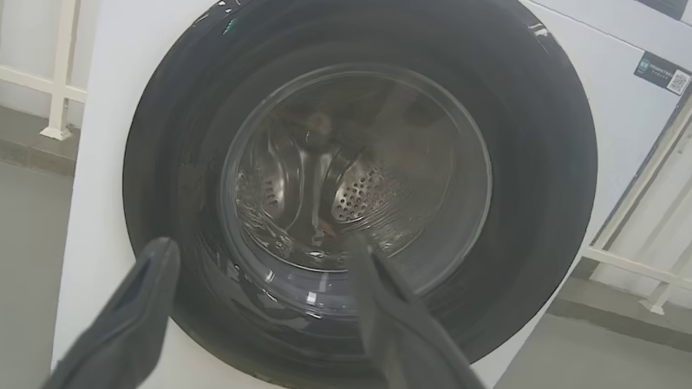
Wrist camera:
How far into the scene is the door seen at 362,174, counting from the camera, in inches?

19.7 inches

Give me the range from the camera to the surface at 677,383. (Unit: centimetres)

133.6 centimetres

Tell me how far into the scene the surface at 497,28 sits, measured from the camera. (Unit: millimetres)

379 millimetres

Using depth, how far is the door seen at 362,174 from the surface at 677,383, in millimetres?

1341 millimetres

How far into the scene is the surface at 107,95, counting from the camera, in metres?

0.364 metres

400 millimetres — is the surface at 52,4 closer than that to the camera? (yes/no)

no

